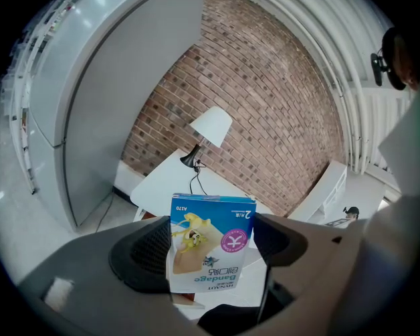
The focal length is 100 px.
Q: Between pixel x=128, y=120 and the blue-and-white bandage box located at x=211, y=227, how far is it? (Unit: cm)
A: ~77.6 cm
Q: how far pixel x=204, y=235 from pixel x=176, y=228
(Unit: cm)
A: ~2.5 cm
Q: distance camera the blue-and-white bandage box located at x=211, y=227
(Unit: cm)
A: ~7.8 cm
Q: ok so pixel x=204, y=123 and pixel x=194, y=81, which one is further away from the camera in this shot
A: pixel x=194, y=81
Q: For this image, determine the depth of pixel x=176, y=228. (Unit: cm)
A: ~7.7 cm
